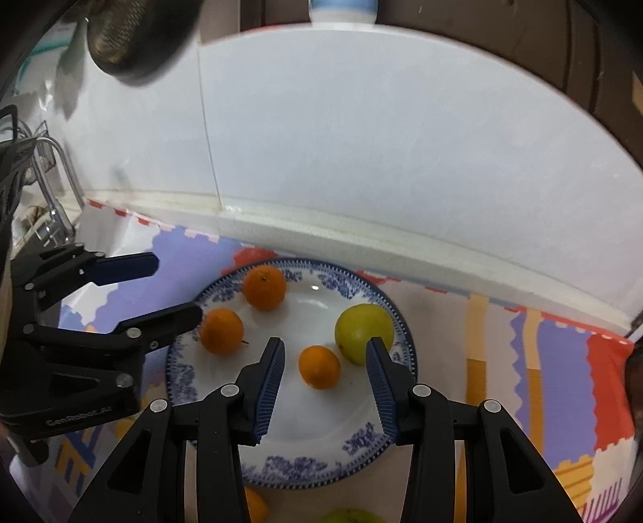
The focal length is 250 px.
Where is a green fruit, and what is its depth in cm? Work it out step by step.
Pixel: (362, 322)
Opposite edges: (338, 347), (390, 317)
Size in the image = √((390 − 338)² + (347 − 317)²) = 60 px
Actual size ≈ 4.6 cm
Depth = focal length × actual size ÷ size in the image = 250 × 4.6 ÷ 60 = 19.2 cm
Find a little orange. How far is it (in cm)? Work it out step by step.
Pixel: (264, 282)
Opposite edges: (253, 306), (275, 267)
Size in the image = √((275 − 253)² + (306 − 267)²) = 45 px
Actual size ≈ 4.1 cm
Depth = focal length × actual size ÷ size in the image = 250 × 4.1 ÷ 45 = 22.8 cm
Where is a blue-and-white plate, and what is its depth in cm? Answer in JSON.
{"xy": [322, 436], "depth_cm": 15.7}
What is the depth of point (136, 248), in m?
0.293
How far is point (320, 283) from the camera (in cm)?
25.3
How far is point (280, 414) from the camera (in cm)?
17.0
